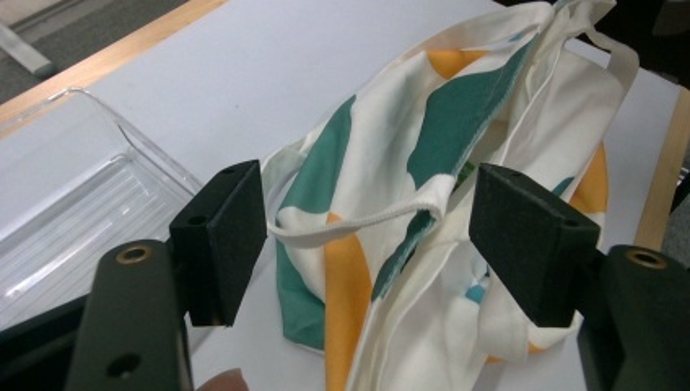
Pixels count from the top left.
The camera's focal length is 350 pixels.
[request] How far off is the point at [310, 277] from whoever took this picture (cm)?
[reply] 24.2 cm
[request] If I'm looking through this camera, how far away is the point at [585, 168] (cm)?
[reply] 26.9 cm
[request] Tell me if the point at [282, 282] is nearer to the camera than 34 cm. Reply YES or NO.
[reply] YES
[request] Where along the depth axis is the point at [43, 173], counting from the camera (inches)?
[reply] 11.6 in
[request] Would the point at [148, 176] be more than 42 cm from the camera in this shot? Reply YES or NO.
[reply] NO
